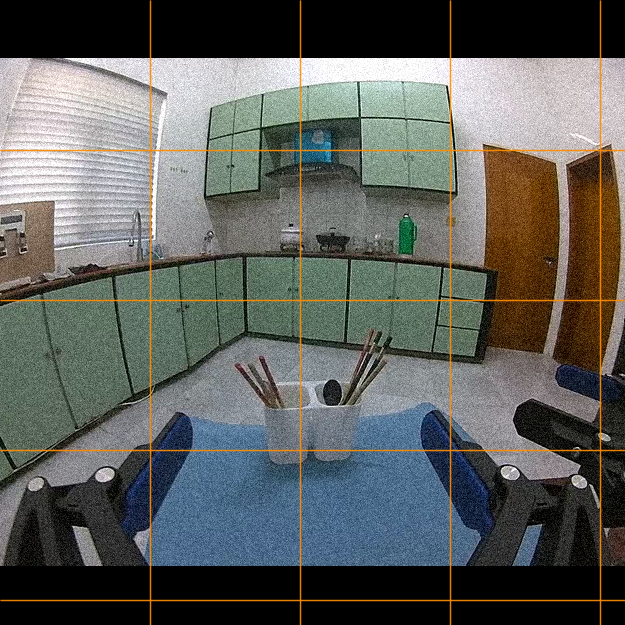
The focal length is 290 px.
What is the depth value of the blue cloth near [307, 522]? About 0.31 m.
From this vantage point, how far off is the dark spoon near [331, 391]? About 0.45 m.
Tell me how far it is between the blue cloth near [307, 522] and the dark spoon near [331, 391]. About 0.21 m.
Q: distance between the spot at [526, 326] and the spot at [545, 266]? About 0.66 m.
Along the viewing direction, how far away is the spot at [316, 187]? About 2.67 m.
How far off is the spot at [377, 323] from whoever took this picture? About 2.24 m.
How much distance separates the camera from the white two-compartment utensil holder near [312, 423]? About 0.41 m.
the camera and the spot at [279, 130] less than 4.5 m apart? Yes.
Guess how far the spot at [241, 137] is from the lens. About 2.31 m.
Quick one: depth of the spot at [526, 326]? About 2.31 m.
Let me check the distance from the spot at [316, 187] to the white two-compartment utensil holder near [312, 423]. About 2.67 m.
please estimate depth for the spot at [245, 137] About 2.30 m.
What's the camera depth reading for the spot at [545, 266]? About 2.12 m.
